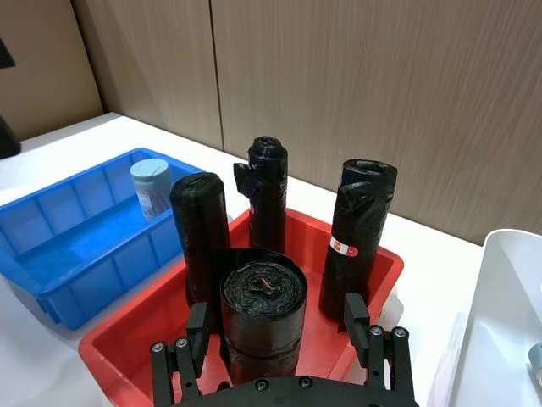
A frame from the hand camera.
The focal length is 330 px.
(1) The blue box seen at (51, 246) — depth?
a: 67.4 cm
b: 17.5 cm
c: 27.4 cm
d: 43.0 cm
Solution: d
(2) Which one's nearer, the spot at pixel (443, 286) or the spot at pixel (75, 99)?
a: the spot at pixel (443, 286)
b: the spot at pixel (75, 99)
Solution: a
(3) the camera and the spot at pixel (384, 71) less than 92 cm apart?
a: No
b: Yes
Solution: b
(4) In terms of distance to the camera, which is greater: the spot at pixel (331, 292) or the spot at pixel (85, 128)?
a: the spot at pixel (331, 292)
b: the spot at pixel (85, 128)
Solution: b
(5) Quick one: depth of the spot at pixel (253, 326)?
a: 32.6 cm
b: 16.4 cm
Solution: b
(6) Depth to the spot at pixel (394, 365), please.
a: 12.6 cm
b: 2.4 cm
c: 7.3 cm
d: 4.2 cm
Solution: a
